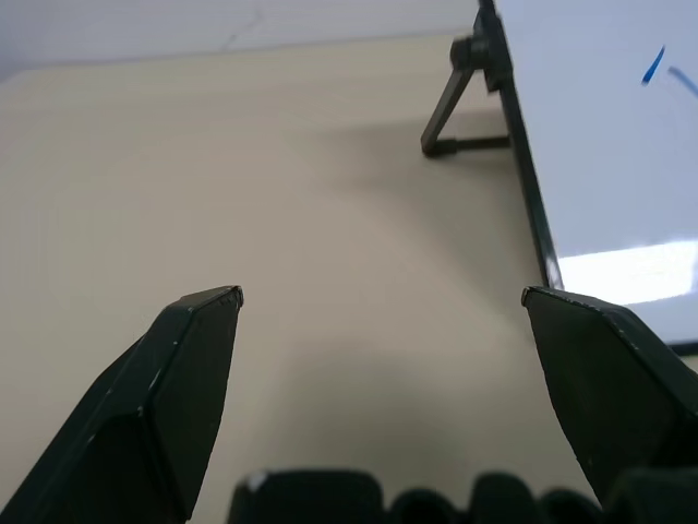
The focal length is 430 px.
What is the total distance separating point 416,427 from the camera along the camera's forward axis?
5.18 inches

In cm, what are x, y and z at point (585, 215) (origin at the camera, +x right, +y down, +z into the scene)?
(8.7, -1.8, 15.8)

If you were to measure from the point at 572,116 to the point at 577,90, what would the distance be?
0.012m

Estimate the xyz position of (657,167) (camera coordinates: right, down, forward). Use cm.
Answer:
(11.6, -3.7, 16.1)

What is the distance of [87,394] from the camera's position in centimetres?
6.1

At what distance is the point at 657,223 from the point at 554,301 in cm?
9.7

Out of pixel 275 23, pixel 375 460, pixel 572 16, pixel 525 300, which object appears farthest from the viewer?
pixel 275 23

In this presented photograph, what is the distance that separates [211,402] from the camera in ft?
0.258

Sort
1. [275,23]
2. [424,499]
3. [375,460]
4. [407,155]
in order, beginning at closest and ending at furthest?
1. [424,499]
2. [375,460]
3. [407,155]
4. [275,23]

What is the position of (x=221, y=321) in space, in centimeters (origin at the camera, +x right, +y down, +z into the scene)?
(-2.6, 1.1, 8.7)

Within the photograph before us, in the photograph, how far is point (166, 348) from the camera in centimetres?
6.6

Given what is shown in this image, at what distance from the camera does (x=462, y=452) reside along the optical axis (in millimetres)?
118

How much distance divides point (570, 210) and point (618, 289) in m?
0.033

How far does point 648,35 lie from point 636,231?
0.285 feet

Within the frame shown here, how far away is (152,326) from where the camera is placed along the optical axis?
0.233 ft

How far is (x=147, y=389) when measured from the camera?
0.198ft

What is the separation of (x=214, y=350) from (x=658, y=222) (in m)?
0.160

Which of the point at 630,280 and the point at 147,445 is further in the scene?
the point at 630,280

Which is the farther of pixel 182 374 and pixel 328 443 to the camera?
pixel 328 443

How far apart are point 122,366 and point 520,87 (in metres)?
0.174

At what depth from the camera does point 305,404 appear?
0.139 m

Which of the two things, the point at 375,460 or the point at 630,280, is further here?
the point at 630,280

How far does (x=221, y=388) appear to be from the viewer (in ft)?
0.279
